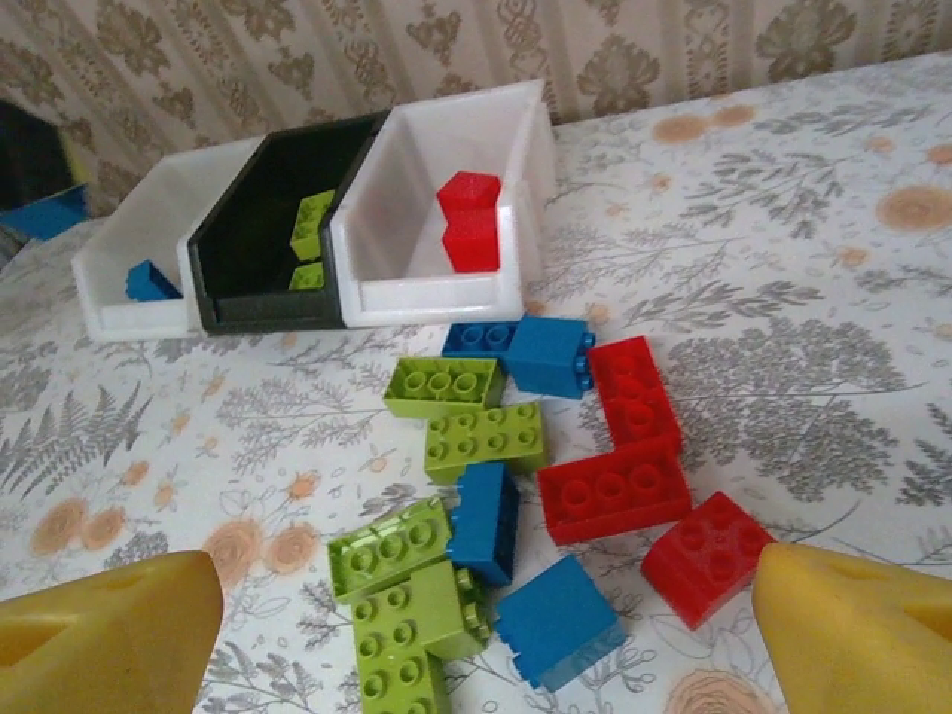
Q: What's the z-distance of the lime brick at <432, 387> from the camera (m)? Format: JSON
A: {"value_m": 0.337}
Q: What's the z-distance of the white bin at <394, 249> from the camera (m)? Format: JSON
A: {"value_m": 0.422}
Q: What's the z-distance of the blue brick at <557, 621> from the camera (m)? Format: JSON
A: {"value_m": 0.224}
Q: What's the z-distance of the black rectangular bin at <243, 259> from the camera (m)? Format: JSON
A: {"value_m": 0.446}
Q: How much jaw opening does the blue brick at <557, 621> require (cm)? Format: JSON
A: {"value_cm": 4.0}
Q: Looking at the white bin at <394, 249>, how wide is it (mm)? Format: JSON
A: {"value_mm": 145}
